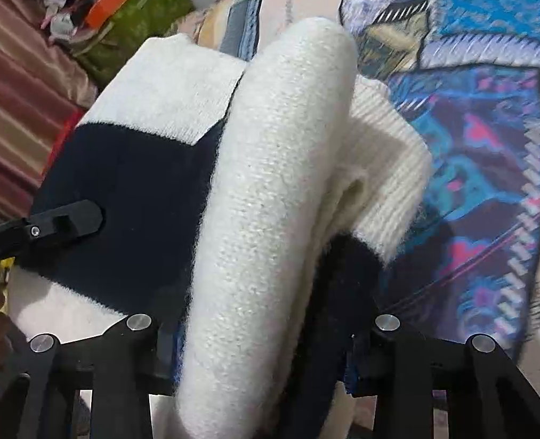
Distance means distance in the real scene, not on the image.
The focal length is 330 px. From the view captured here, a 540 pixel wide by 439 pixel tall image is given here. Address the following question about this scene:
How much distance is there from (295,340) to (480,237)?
17.0cm

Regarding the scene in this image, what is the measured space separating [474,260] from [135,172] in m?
0.21

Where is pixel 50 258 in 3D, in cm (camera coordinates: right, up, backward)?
(-12.3, -2.6, -15.6)

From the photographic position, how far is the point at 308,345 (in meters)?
0.08

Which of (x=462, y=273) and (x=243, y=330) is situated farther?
(x=462, y=273)

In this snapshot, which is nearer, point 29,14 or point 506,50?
point 506,50

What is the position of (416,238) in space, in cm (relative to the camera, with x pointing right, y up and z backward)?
(9.6, -1.5, -20.3)

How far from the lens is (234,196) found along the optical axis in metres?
0.07

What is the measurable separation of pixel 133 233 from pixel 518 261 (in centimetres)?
22.7

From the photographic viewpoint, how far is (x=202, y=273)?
6.9 cm

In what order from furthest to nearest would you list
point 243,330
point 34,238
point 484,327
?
point 484,327
point 34,238
point 243,330

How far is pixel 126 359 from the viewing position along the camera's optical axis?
0.06 m

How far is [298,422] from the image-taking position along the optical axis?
73 mm

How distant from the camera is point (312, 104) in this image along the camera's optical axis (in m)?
0.07

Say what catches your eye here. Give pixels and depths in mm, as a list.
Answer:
- cluttered green bag (129, 13): 1180 mm
- quilt (534, 92): 192 mm
- garment (270, 174): 66 mm

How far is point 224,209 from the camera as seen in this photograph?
0.07m

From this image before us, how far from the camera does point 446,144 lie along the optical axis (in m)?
0.21

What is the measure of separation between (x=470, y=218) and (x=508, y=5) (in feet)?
0.92
